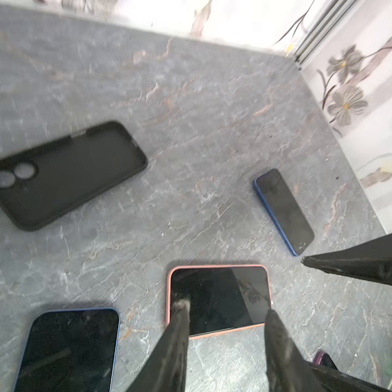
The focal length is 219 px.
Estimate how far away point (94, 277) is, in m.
0.229
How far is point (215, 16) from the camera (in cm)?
48.1
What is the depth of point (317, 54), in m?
0.684
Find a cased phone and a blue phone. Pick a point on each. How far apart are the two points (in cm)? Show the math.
Cased phone: pixel (218, 299), depth: about 27.8 cm
Blue phone: pixel (285, 210), depth: about 39.5 cm
Difference across the image: about 15.1 cm
Depth difference = 39.5 - 27.8 = 11.7 cm
Straight-line distance = sqrt(difference across the image^2 + depth difference^2) = sqrt(15.1^2 + 11.7^2) = 19.1 cm
